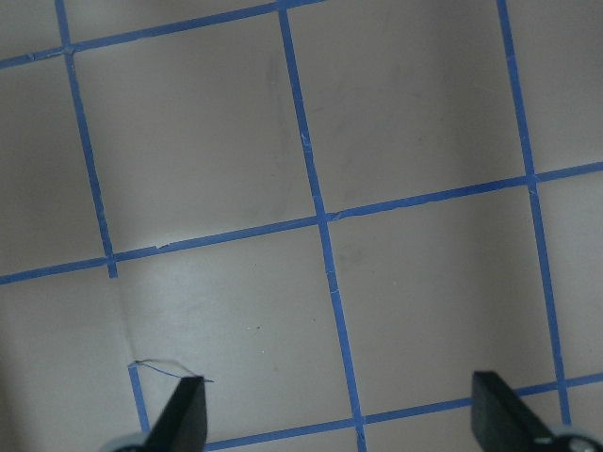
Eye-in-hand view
Q: I'd like the distance from the camera to the surface at x=171, y=362. Roughly is fine.
A: Approximately 51 cm.
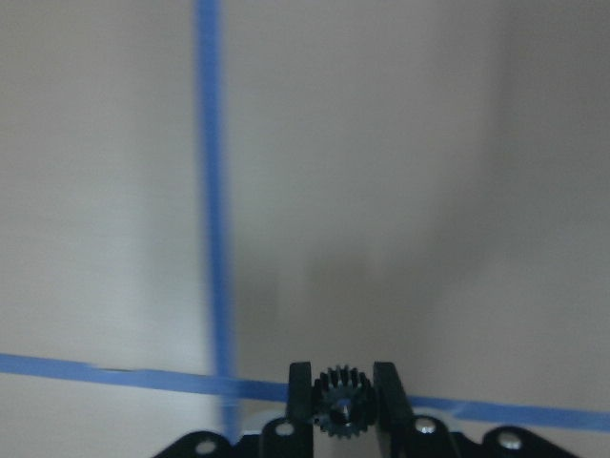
Q: I'd like the distance from the camera to the surface at x=44, y=335. Roughly is fine.
A: Approximately 23 cm.
